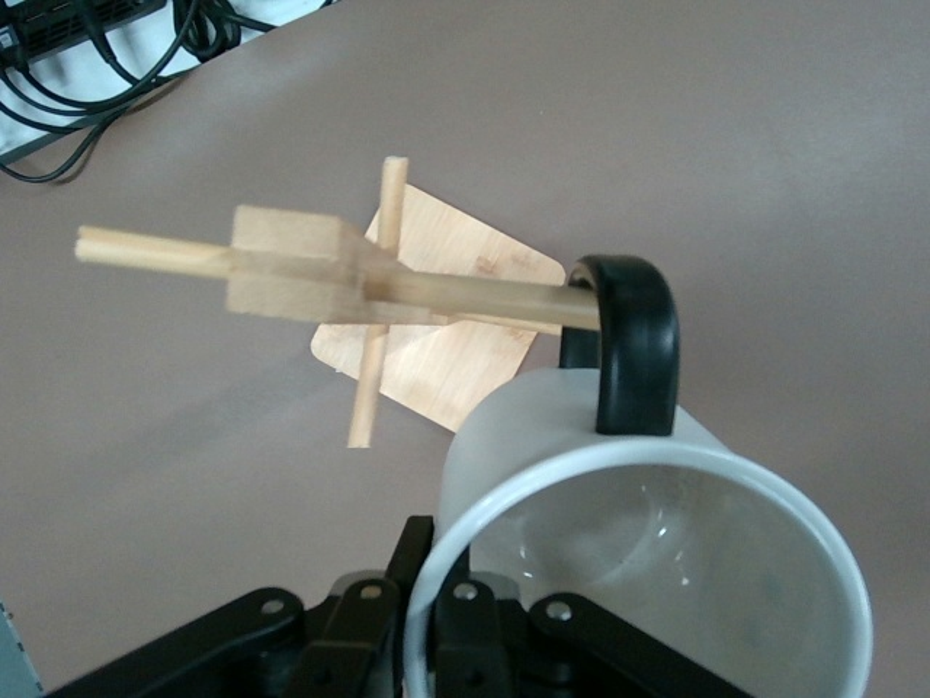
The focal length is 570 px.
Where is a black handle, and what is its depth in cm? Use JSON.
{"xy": [632, 343], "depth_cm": 11.6}
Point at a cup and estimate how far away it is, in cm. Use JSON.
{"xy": [653, 583], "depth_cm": 19.1}
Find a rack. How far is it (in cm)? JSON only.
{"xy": [435, 306], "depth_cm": 15.7}
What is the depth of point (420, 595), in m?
0.119
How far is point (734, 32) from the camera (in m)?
0.450
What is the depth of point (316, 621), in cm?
11.4
